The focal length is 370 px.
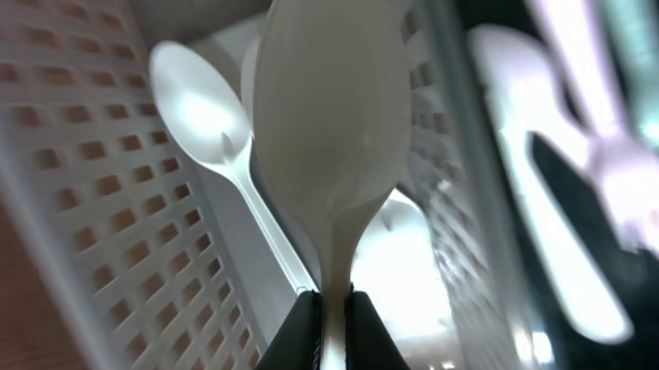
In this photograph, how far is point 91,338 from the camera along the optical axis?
0.11 meters

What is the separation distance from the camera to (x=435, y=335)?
0.19 metres

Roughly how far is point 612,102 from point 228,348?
0.20 metres

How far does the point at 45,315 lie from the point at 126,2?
0.609 feet

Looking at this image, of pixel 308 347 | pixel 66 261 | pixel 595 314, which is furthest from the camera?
pixel 595 314

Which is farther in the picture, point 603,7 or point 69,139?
point 603,7

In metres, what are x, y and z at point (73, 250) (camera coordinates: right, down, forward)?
(-0.078, 0.020, 0.110)

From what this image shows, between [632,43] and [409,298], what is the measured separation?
15.0 centimetres

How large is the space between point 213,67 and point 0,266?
0.18 meters

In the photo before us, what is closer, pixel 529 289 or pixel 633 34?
pixel 633 34

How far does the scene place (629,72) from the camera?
0.15m

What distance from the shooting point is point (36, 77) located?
114 mm

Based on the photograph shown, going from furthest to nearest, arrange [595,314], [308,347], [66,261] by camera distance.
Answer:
[595,314] → [66,261] → [308,347]

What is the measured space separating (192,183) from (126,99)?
0.05 metres

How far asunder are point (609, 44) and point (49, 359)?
33.9cm

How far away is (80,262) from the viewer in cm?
11.1

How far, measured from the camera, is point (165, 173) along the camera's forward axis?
0.535ft

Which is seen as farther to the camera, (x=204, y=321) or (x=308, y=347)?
(x=204, y=321)

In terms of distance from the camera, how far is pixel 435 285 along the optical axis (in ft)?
0.61

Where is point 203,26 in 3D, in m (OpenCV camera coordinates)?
(-0.059, -0.075, 0.170)

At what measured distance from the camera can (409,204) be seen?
179 mm

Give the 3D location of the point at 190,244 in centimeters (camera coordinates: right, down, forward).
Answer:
(-6.3, 2.7, 16.5)

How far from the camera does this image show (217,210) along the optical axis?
0.19m
